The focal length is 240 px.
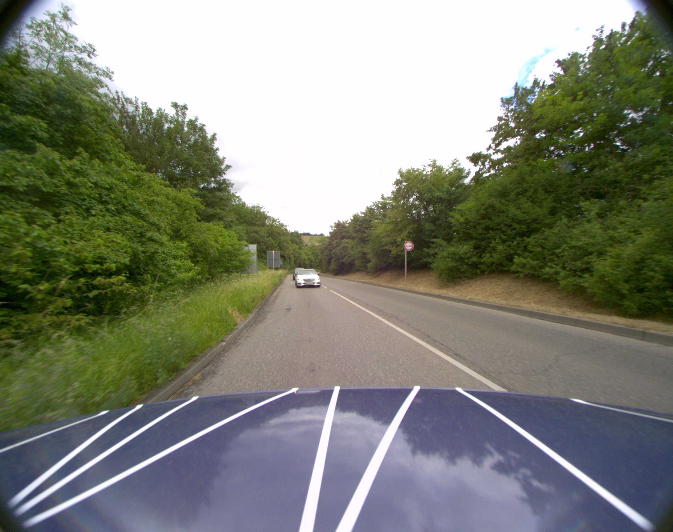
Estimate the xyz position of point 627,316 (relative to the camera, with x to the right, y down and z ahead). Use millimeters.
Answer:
(6397, 1054, 5218)

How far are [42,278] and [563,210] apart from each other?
46.5ft

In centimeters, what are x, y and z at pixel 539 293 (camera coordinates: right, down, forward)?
(700, 86, 821)

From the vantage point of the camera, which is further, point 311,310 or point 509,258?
point 509,258

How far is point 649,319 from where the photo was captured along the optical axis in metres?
5.17

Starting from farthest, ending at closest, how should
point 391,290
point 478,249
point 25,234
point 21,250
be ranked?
point 391,290, point 478,249, point 25,234, point 21,250

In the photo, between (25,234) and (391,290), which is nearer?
(25,234)

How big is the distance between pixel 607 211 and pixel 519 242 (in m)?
2.43

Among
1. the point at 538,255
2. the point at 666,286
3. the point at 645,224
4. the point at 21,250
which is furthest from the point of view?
the point at 538,255

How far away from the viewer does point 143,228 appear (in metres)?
5.65

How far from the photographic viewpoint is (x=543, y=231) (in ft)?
29.7

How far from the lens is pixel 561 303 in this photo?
23.8ft

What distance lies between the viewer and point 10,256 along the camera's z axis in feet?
9.98

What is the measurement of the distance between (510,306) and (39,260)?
10.8m

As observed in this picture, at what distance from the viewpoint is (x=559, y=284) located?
720cm

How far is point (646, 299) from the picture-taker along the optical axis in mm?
5032

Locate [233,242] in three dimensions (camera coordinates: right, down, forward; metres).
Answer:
(-6.81, -1.70, 15.45)

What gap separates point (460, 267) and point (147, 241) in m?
12.5

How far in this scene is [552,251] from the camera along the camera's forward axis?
310 inches

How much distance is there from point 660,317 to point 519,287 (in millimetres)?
4033

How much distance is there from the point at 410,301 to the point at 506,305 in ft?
11.9

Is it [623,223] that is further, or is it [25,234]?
[623,223]

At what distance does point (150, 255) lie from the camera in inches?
217
